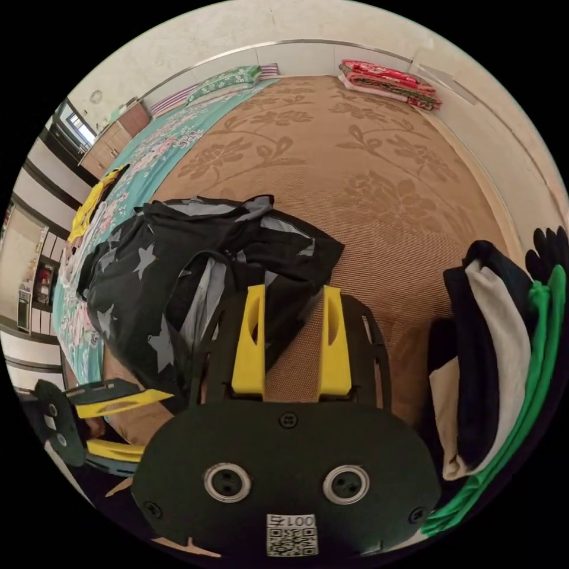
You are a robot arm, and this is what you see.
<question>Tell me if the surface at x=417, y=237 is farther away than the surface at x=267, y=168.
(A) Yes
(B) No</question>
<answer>B</answer>
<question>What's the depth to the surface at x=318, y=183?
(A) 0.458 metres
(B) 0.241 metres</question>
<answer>B</answer>
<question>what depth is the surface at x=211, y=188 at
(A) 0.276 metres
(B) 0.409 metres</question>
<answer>A</answer>
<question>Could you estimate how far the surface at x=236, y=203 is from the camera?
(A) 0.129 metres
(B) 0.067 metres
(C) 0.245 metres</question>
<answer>C</answer>
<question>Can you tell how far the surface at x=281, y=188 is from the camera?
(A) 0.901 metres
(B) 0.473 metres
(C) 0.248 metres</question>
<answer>C</answer>
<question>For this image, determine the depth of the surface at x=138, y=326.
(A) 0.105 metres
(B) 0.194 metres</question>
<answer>B</answer>
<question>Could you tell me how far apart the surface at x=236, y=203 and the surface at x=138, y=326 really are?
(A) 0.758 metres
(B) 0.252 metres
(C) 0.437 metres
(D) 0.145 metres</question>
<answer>B</answer>
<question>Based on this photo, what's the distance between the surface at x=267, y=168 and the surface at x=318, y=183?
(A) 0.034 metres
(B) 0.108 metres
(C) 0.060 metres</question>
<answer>B</answer>
